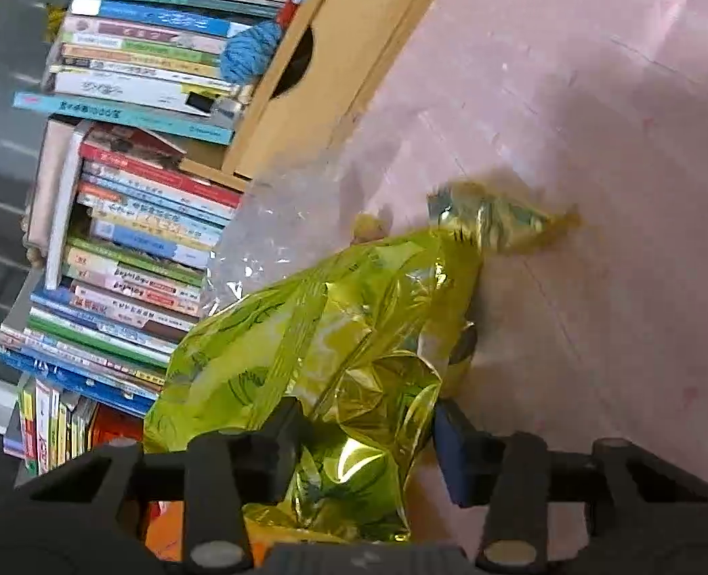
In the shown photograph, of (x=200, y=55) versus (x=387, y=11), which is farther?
(x=200, y=55)

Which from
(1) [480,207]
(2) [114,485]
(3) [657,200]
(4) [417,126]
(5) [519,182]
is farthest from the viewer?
(4) [417,126]

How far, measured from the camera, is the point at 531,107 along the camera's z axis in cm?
19.3

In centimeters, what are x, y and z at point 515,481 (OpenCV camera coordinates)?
(2.6, 3.2, 7.5)

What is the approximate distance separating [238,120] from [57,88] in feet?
0.667

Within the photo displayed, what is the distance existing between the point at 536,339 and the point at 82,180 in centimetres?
47.5

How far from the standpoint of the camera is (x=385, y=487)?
12.3 cm

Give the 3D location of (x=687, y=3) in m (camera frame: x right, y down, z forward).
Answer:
(0.112, -0.097, 0.124)

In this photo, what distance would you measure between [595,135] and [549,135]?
24 millimetres

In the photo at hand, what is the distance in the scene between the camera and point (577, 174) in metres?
0.159

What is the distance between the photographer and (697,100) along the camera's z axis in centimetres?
11.7

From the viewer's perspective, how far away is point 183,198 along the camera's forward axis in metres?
0.487

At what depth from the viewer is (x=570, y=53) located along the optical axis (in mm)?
177

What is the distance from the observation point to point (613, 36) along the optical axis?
0.512 feet

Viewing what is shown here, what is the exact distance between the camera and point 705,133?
113 millimetres

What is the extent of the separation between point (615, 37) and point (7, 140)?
83.0cm

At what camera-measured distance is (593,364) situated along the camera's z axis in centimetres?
13.1

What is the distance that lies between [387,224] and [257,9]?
0.284 metres

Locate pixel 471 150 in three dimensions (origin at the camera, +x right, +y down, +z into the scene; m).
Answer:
(0.055, -0.064, 0.226)

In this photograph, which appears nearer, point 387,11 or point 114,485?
point 114,485

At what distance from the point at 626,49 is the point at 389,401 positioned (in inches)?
5.79

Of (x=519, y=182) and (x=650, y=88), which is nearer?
(x=650, y=88)

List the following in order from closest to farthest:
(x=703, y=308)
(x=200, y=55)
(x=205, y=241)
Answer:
(x=703, y=308) < (x=200, y=55) < (x=205, y=241)
